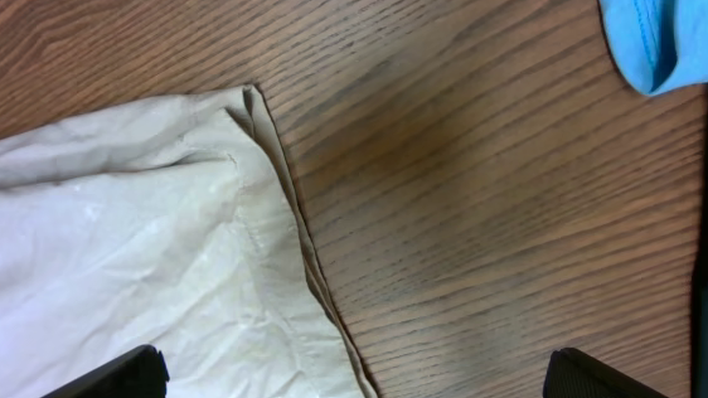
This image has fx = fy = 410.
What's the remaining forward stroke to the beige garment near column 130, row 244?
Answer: 0.137 metres.
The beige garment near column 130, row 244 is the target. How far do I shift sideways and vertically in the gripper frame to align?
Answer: Left by 0.132 metres / down by 0.041 metres.
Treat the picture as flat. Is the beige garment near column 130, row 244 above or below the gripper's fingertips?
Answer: Above.
